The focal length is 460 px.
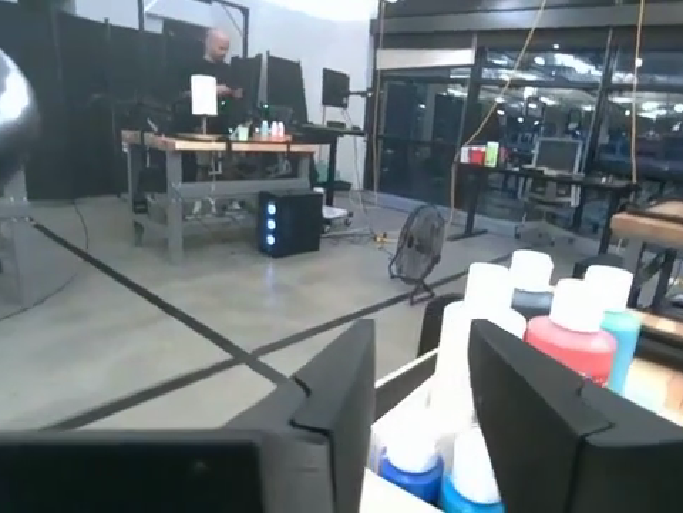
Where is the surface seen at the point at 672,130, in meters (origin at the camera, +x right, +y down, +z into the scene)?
(2.689, -1.027, 3.475)

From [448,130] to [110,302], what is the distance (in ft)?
11.717

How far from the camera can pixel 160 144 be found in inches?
117.80

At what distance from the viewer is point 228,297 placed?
2718 millimetres

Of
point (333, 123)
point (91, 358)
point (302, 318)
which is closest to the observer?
point (91, 358)

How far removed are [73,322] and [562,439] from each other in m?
2.610

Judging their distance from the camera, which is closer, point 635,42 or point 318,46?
point 635,42

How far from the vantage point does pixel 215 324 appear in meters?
2.367

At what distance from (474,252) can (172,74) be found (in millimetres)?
3076

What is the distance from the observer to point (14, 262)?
2.529 m

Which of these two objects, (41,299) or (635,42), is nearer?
(41,299)

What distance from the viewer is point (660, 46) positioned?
11.409 ft

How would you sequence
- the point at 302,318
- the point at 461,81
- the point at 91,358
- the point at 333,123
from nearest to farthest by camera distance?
the point at 91,358 < the point at 302,318 < the point at 333,123 < the point at 461,81

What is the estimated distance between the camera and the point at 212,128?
127.25 inches

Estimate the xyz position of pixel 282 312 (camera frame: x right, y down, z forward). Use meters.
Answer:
(-0.311, 0.305, 2.548)

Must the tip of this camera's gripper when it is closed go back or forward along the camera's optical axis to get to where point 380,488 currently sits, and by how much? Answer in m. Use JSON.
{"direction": "forward", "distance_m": 0.105}

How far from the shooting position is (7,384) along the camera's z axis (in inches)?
71.39

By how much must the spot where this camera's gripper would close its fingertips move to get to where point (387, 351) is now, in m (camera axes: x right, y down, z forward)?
(0.208, 0.438, 2.112)

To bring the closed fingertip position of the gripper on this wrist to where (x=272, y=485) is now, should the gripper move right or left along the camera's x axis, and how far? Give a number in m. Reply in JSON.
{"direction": "left", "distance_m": 0.027}

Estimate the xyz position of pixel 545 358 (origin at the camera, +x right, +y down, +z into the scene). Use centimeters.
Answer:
(3.7, 1.9, 8.0)

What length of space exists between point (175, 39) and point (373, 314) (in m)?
3.215

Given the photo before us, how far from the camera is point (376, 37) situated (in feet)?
16.817

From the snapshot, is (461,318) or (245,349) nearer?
(461,318)

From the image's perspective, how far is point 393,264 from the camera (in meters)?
3.250

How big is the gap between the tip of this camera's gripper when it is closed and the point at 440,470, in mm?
141

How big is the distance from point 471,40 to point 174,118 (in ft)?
9.837

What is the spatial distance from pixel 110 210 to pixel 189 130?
5.300 ft
